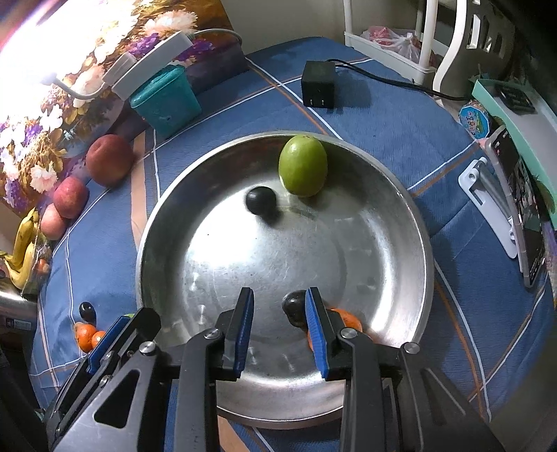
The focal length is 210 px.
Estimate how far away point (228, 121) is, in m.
0.24
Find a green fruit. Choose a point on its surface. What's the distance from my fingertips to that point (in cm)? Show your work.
Where the fingertips would meet: at (279, 297), depth ≈ 12.9 cm
Green fruit: at (302, 162), depth ≈ 14.8 cm
Ahead = object depth - fingertip depth = 14.8 - 12.9 = 1.9 cm
Right of the fingertips ≈ 1.7 cm
Down from the fingertips ≈ -9.2 cm
Straight-line distance = √(ahead² + right² + down²) = √(1.9² + 1.7² + (-9.2)²) = 9.5 cm
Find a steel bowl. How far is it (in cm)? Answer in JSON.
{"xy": [357, 240], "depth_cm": 16.6}
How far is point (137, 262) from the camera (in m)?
0.16
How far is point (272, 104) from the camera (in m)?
0.24
